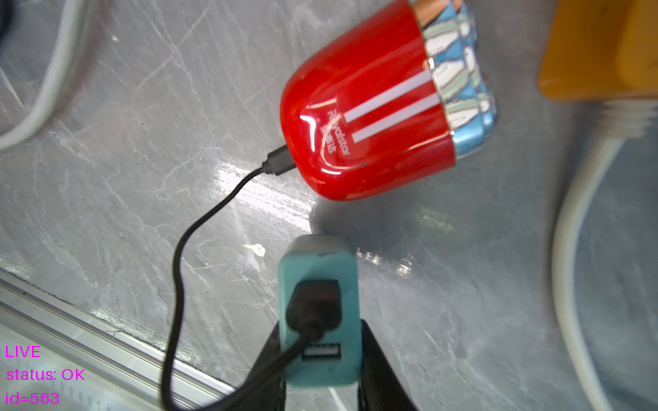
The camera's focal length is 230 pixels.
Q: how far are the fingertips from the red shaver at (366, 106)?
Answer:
83 mm
